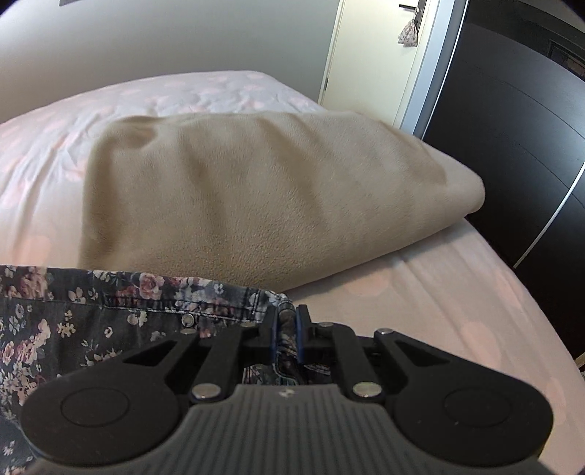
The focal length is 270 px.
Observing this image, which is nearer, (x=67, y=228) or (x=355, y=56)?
(x=67, y=228)

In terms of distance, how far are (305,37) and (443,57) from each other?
0.960 metres

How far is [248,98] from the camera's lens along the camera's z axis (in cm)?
62.3

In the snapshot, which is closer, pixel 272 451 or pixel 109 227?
pixel 272 451

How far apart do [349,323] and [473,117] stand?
134.8cm

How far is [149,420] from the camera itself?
1.60 inches

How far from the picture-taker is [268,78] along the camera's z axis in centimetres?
83.8

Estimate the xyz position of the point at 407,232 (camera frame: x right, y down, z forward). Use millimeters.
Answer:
(122, -11, 261)

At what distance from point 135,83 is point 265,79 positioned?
46.0 cm

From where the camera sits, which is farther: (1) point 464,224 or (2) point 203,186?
(1) point 464,224

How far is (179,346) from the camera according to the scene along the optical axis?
74mm

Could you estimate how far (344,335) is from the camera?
86mm

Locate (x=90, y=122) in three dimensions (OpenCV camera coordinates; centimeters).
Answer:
(-45.3, -27.3, 44.3)

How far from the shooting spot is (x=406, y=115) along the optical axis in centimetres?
130.3

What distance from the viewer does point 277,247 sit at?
210 millimetres

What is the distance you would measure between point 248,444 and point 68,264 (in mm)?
286

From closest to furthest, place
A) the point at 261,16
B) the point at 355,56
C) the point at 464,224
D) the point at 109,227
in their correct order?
the point at 109,227 < the point at 464,224 < the point at 261,16 < the point at 355,56

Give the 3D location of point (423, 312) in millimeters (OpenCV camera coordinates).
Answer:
(131, 69, 236)

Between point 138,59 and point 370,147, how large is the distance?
1.550 m

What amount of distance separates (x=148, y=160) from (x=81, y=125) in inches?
17.51

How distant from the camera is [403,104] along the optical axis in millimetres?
1289

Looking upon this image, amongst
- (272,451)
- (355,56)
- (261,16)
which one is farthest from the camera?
(355,56)

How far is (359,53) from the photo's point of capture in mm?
1401
